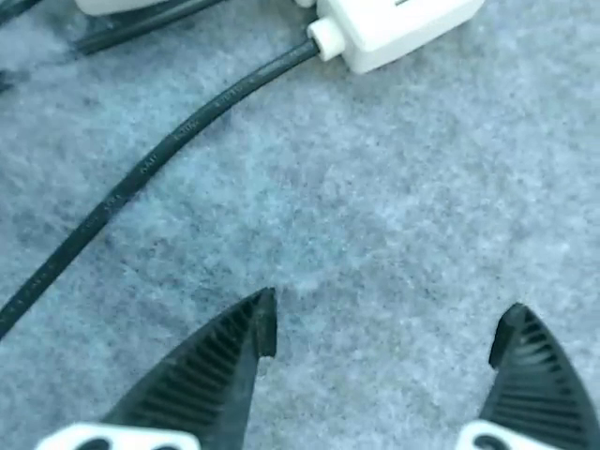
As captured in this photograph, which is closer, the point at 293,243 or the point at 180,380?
the point at 180,380

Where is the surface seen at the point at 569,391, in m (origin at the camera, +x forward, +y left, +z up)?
(0.085, -0.052, -0.033)

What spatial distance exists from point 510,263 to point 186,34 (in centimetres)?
12.4

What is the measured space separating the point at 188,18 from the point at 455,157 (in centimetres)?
9.4

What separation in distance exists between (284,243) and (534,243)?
0.079m

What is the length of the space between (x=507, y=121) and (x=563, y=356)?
0.248 feet

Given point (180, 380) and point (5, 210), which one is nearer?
point (180, 380)

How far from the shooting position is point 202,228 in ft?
0.425

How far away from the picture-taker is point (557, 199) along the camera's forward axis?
0.135 meters

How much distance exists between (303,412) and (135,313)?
0.059m

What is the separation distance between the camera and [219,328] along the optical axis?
0.337ft

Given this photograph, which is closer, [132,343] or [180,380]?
[180,380]

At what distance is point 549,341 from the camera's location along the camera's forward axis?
0.321ft

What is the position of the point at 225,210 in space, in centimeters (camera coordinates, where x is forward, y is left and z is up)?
(13.0, 2.6, 0.5)

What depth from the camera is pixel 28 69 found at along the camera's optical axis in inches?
4.99

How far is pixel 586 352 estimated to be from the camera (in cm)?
13.5

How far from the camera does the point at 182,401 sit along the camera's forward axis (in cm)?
8.4

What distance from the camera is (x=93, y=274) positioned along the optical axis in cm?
12.7

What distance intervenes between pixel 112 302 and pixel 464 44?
0.137 metres

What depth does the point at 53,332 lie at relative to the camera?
12.6cm

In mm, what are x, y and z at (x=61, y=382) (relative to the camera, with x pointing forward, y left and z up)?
(126, 74, -47)
